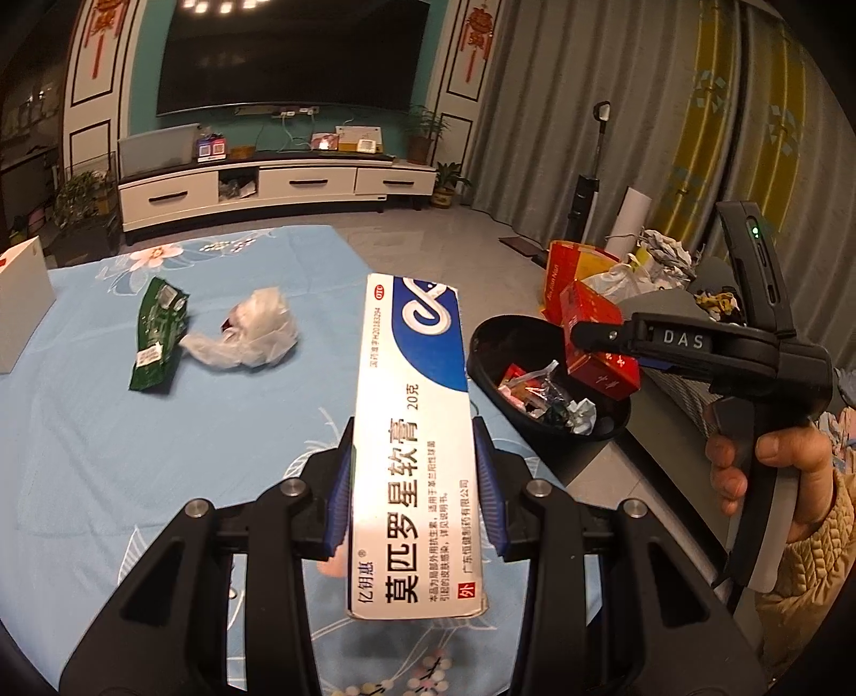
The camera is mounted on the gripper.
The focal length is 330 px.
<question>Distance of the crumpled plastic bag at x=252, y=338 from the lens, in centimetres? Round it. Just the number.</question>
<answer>28</answer>
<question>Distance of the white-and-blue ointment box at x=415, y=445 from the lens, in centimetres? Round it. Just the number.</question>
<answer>10</answer>
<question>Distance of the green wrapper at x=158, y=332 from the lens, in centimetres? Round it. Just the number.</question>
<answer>25</answer>
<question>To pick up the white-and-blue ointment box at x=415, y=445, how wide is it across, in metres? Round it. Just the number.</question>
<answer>0.04</answer>
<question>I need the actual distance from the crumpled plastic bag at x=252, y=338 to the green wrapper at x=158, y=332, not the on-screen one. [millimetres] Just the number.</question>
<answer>104</answer>
